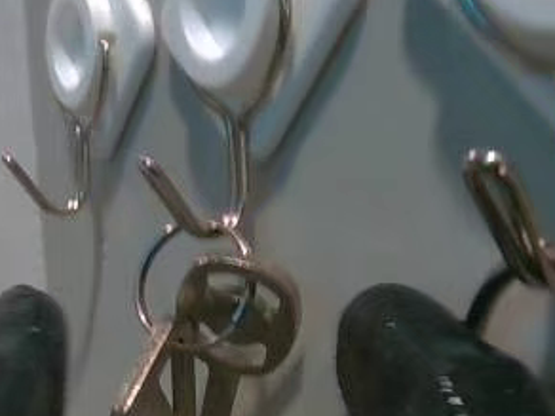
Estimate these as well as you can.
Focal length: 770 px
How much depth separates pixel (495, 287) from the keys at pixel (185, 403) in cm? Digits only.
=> 4
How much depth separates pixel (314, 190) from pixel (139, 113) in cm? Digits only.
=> 5
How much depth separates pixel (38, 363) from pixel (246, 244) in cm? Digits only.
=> 5
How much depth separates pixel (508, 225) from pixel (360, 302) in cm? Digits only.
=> 2
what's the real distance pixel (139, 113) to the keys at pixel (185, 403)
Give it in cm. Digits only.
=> 7
